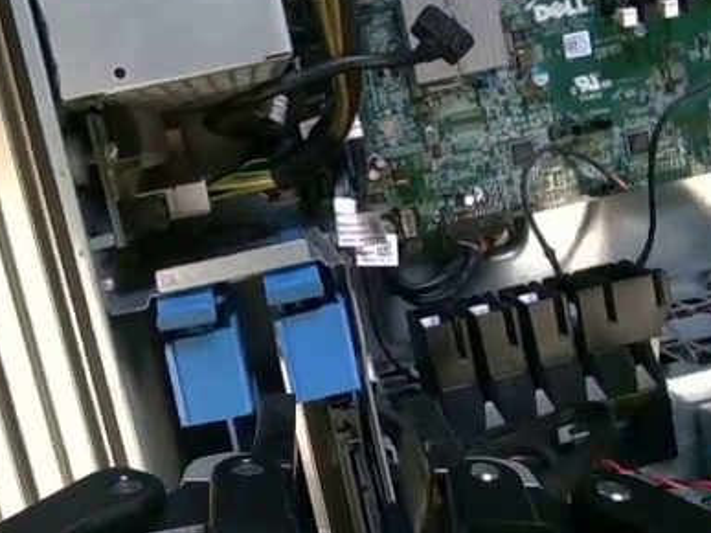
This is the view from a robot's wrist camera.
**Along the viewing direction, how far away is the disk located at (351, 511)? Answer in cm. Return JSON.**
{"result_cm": 23.1}

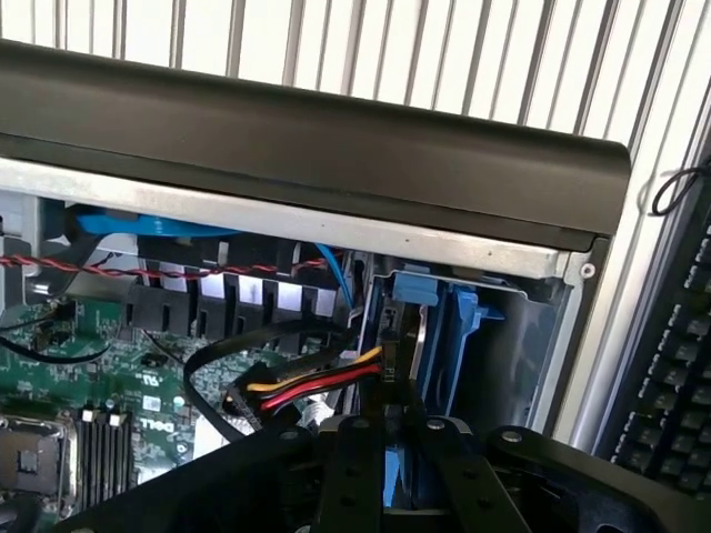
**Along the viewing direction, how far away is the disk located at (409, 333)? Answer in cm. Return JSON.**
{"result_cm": 17.4}

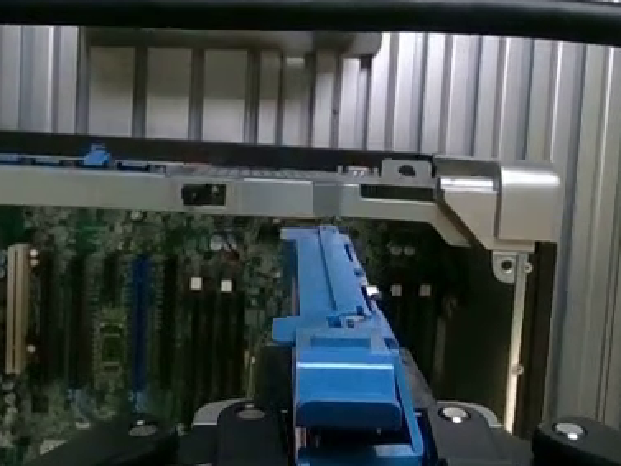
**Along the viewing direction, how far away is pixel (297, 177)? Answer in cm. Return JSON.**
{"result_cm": 33.4}

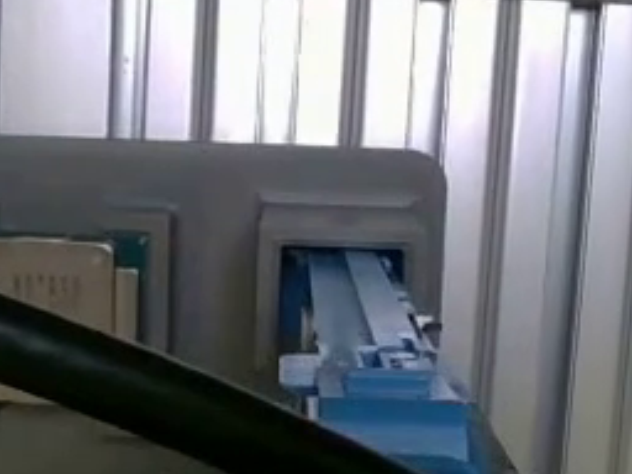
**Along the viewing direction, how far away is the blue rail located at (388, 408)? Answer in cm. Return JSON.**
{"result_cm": 12.2}

